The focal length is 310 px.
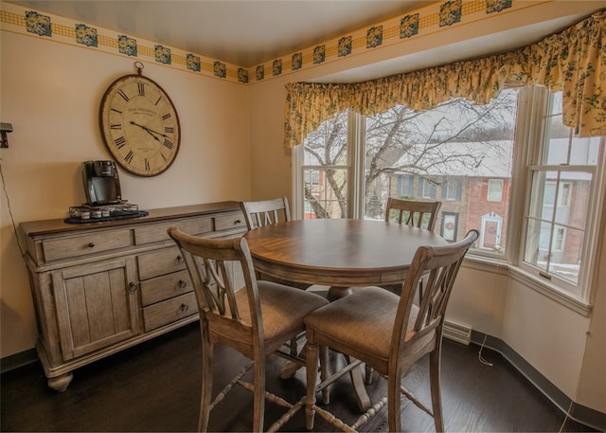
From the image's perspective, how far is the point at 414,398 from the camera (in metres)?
1.51

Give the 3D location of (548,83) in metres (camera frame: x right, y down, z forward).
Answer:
(1.40, -0.76, 1.77)

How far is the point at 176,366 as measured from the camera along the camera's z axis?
2.11m

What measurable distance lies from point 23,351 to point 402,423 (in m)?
2.50

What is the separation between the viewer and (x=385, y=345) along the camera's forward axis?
48.9 inches

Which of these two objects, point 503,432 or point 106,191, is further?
point 106,191

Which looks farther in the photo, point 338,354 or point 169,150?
point 169,150

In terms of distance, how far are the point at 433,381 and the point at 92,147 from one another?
266 centimetres

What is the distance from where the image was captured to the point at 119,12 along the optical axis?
205 centimetres

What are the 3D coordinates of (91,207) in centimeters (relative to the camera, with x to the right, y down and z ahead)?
(-144, -6, 210)

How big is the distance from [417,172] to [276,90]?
1.57m

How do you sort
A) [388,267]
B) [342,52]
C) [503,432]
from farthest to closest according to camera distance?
[342,52] > [503,432] > [388,267]

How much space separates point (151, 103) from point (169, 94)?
0.20 metres

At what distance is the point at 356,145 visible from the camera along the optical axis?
293 cm

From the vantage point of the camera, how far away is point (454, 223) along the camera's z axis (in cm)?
253

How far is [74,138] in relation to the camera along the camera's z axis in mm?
2211

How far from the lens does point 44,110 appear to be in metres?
2.08

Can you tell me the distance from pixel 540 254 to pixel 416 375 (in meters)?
1.14

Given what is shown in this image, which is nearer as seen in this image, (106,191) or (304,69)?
(106,191)

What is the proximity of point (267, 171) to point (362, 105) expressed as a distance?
116 centimetres

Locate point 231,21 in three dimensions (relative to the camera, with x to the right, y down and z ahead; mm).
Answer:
(-505, -1377, 2184)

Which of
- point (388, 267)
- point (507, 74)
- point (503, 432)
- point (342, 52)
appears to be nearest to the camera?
point (388, 267)

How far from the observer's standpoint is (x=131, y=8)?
6.52 feet
